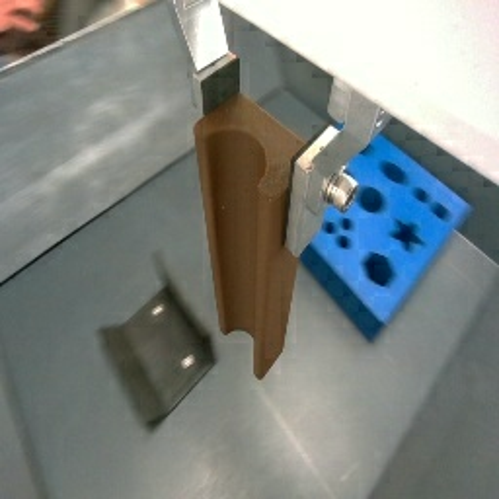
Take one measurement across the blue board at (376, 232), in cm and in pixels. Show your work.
Physical size ≈ 22.8 cm
Edges: (332, 293), (422, 170)
Apparent size = √((422 − 332)² + (293 − 170)²) = 152 px
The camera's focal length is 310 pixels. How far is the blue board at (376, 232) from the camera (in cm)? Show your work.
Depth = focal length × physical size ÷ apparent size = 310 × 22.8 ÷ 152 = 46.5 cm
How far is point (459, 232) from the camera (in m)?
0.506
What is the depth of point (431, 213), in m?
0.460
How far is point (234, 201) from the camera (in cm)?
16.0
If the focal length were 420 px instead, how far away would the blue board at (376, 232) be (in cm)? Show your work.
Depth = focal length × physical size ÷ apparent size = 420 × 22.8 ÷ 152 = 63.0 cm
